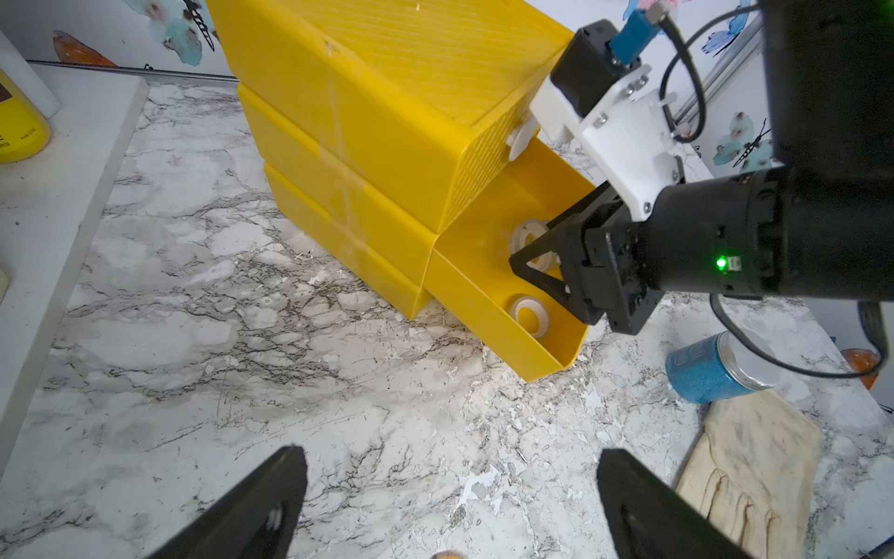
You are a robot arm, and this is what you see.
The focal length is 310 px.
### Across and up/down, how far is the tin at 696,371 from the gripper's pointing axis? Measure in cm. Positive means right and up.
[28.4, -15.8]

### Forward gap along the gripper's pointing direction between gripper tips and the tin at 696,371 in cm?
21.8

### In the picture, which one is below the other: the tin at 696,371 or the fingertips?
the fingertips

